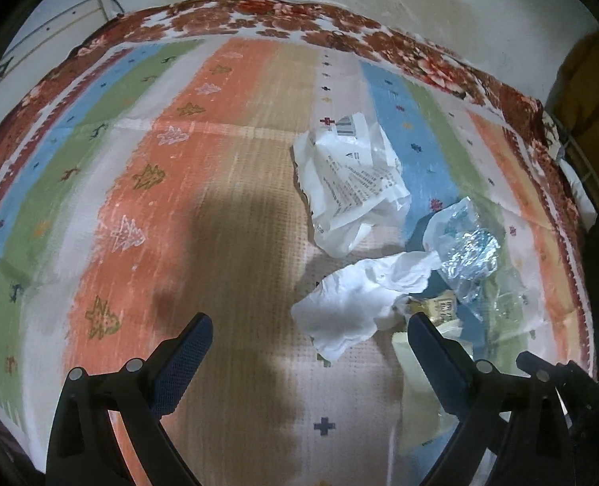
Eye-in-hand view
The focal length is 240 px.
1. What's the distance from my viewpoint to the striped bedspread at (227, 184)? (in inches)
9.0 inches
2. depth from camera for the white printed bag at (350, 184)
(in inches)
6.8 inches
3. Work out how far the striped bedspread at (227, 184) is from the point at (176, 184). (in inches)
2.1 inches
4. how much behind the point at (436, 348) is the crumpled white tissue at (358, 304)
(in inches)
3.2 inches
5. which one is more distant the point at (510, 238) or the point at (490, 273)
the point at (510, 238)
